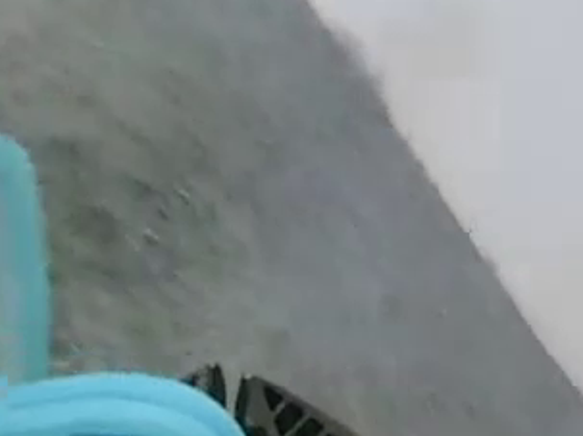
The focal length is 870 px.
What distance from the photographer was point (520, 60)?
0.485 meters

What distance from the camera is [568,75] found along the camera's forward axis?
47.4cm

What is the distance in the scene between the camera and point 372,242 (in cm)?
46.6

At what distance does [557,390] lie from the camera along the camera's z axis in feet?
1.661

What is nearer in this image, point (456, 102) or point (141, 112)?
point (141, 112)

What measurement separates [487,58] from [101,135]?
0.231 meters

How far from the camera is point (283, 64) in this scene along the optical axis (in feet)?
1.614

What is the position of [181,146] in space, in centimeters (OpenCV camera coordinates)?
(-5.2, -3.4, 41.3)

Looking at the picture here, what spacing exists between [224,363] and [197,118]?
12.8 centimetres

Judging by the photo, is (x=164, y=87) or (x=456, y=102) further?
(x=456, y=102)

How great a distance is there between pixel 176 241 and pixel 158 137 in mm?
54

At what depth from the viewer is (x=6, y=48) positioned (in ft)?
1.239

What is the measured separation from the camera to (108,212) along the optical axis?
36.9 centimetres

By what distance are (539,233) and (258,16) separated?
0.689 feet

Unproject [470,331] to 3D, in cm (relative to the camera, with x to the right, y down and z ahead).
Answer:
(10.0, 6.4, 48.3)

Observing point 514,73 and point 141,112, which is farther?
point 514,73

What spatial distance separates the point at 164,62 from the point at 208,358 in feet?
0.510

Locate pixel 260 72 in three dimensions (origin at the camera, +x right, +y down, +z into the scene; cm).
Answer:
(-1.7, -8.0, 47.7)

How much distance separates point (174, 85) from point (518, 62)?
0.195 meters

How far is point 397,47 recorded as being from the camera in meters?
0.523

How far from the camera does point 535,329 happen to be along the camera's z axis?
53.9cm
